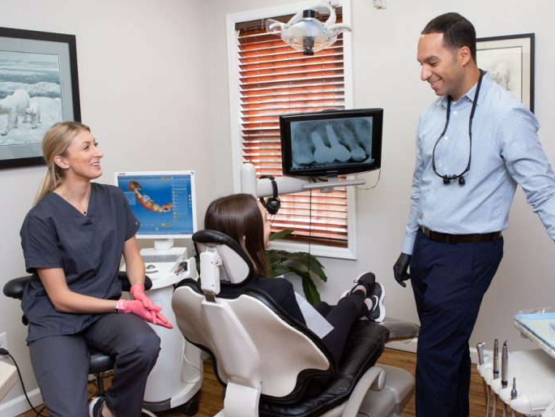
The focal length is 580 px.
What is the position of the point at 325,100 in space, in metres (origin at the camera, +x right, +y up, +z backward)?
(0.29, 0.65, -3.45)

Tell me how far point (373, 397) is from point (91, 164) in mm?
1395

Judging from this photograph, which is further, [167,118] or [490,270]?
[167,118]

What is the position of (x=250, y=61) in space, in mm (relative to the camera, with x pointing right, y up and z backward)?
(-169, 945, -3726)

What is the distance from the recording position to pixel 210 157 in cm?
392

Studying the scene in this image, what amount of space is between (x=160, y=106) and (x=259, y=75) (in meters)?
0.66

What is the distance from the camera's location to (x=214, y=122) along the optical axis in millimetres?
3912

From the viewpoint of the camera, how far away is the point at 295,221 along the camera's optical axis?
3.70m

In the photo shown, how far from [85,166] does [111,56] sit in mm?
1186

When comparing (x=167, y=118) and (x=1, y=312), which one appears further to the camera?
(x=167, y=118)

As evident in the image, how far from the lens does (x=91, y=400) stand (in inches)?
91.3

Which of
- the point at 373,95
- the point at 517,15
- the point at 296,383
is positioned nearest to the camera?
the point at 296,383

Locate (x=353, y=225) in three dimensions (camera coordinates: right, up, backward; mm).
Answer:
(452, -103, -3388)

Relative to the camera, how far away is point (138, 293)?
7.59 feet

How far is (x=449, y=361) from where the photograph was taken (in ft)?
6.52

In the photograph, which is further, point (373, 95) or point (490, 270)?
point (373, 95)

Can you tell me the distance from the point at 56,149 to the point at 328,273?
1879mm

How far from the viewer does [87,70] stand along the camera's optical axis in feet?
10.1

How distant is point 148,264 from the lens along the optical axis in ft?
9.28

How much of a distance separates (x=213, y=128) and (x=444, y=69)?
224cm

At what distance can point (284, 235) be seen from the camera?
3.52 m

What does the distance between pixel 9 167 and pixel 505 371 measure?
7.63ft

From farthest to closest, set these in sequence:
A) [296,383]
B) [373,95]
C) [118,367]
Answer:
[373,95]
[118,367]
[296,383]
